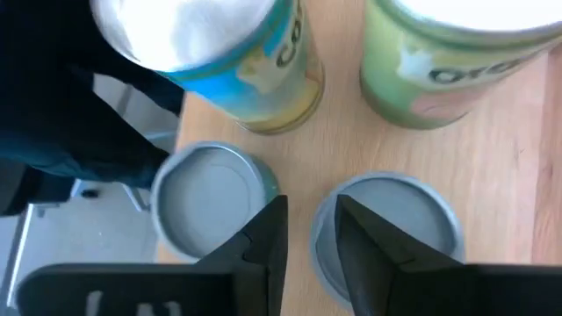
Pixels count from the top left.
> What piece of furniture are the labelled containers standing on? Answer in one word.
table
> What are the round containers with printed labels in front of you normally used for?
holding food or drink
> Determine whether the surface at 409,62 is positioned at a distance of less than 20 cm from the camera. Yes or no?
Yes.
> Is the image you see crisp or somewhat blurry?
somewhat blurry
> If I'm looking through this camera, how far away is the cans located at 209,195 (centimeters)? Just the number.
15.0
